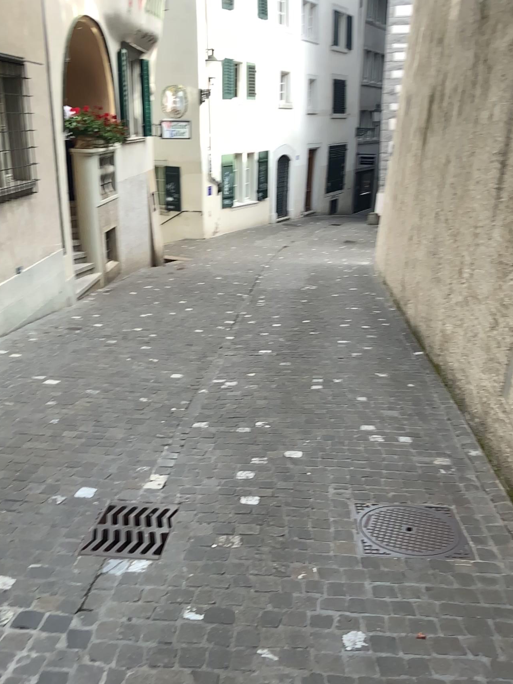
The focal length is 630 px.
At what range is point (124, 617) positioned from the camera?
7.75 ft

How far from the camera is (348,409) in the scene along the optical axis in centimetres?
465

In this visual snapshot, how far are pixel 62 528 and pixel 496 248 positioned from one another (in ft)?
9.21

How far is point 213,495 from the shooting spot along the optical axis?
11.0 feet

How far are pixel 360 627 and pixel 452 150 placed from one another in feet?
12.4

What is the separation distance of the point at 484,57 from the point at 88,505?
149 inches

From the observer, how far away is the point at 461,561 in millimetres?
2785

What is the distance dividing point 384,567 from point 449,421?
6.12 feet

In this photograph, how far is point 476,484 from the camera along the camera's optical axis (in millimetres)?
3479

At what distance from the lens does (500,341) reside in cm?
355

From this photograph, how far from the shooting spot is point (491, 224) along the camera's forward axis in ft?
12.6

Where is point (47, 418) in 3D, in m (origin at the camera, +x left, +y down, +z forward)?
(1.44, 0.53, 4.35)

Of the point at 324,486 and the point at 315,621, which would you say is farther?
the point at 324,486

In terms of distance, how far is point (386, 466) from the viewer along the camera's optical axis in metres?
3.73

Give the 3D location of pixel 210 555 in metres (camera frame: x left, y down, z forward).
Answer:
(0.20, 0.94, 2.80)

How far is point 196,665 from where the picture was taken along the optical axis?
2.13 meters

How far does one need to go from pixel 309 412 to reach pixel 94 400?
1.61 metres

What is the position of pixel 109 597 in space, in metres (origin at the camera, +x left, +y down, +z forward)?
(0.58, 1.00, 2.49)

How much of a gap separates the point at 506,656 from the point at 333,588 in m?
0.67
